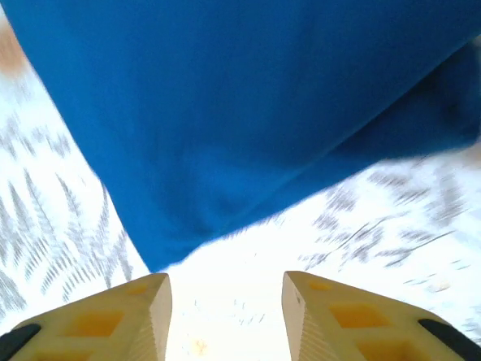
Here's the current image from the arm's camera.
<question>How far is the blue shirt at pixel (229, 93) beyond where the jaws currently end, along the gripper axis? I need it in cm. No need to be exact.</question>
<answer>11 cm</answer>
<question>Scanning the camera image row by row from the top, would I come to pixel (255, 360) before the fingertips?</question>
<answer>no</answer>
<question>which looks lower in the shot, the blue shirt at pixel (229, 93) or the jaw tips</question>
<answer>the jaw tips</answer>
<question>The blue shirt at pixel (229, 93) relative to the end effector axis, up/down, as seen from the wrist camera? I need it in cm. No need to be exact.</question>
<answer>3 cm up</answer>
